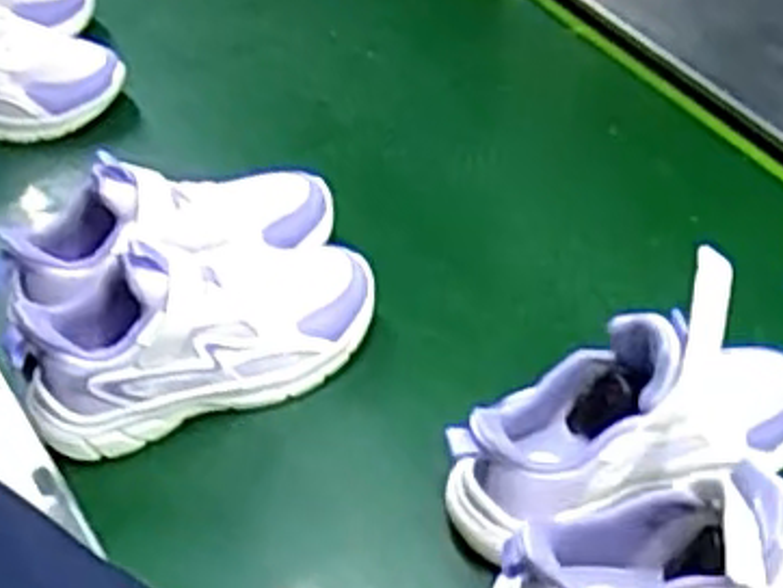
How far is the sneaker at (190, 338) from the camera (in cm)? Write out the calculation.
Edge pixels: (25, 391), (373, 273)
Actual span parallel to the image plane ≈ 23.4 cm
Span in the image = √((373 - 25)² + (391 - 273)²) = 367 px
Focal length ≈ 1200 px
Distance from the camera = focal length × actual span / span in the image = 1200 × 23.4 / 367 = 76.5 cm
